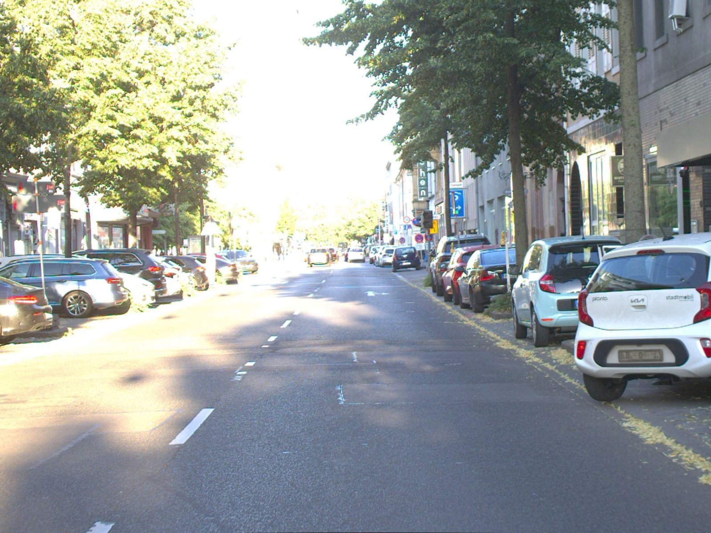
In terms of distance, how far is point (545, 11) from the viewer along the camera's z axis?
1178 inches

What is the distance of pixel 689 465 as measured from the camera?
10569mm

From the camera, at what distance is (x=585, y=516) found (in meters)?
8.54

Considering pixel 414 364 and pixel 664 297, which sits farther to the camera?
pixel 414 364

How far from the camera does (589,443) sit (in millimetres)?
11771

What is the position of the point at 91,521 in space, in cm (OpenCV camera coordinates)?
(-148, 142, 855)

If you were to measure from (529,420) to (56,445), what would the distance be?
4031 mm

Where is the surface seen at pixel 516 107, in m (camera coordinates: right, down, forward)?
(3.54, -3.48, 33.49)

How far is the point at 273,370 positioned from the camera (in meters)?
18.9

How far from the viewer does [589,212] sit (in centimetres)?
4581

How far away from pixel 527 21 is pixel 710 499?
22.4 meters

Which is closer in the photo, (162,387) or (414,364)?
(162,387)

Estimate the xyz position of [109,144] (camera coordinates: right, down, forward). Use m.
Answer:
(-7.86, -3.86, 48.58)

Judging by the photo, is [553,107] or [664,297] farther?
[553,107]

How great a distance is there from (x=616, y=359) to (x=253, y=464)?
4390 millimetres

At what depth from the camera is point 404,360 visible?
2020 cm

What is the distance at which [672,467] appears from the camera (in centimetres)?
1050

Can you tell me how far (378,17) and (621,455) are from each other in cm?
1986

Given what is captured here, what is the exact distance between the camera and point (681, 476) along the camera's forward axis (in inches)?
398

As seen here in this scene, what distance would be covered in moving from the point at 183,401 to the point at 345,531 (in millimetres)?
7448

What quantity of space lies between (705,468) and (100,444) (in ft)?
15.5

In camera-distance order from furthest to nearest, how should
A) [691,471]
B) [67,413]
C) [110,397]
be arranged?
[110,397] > [67,413] > [691,471]

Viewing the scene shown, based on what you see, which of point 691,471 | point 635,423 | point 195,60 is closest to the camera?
point 691,471
